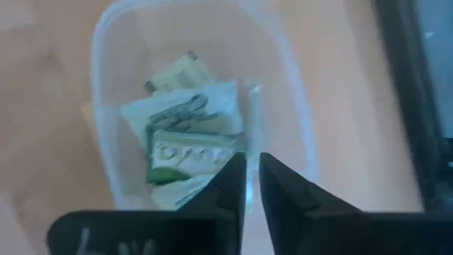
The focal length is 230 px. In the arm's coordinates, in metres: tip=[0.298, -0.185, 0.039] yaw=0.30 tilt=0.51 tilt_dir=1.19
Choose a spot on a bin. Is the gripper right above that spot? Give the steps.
Bin: at (106, 148)
Where the gripper would land: (217, 156)
Error right in the picture ≈ -0.068 m
Error up in the picture ≈ 0.006 m
Picture right, in the arm's axes = (cos(yaw), sin(yaw)) = (cos(0.30), sin(0.30)) = (0.955, 0.296)
Picture up, in the arm's axes = (-sin(yaw), cos(yaw)) = (-0.296, 0.955)
Move = error right × picture right + error up × picture up = -0.068 × (0.955, 0.296) + 0.006 × (-0.296, 0.955) = (-0.067, -0.014) m
Goal = tip + move = (0.298, -0.185) + (-0.067, -0.014) = (0.231, -0.199) m
Length of the move = √((-0.067)² + (-0.014)²) = 0.068 m
Lined up (within 0.02 m)? 0.068 ≥ 0.02, so no
